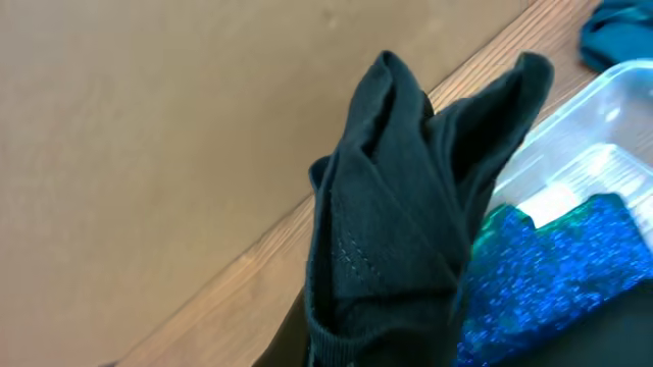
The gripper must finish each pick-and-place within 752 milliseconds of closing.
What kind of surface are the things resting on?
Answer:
A brown wood-look surface
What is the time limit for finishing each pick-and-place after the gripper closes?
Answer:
The limit is 752 milliseconds.
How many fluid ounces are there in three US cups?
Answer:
24 fluid ounces
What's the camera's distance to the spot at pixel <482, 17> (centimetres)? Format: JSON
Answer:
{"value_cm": 44}
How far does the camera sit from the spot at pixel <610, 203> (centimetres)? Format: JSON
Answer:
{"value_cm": 33}
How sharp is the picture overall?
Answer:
The picture is rather soft, with the background somewhat blurry.
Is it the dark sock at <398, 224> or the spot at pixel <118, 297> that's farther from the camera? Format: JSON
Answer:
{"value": "spot at pixel <118, 297>"}
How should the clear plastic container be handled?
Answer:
Hold it gently by its sides so that it doesn't crack or tip over.
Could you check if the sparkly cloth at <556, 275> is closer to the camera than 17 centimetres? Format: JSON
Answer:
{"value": false}
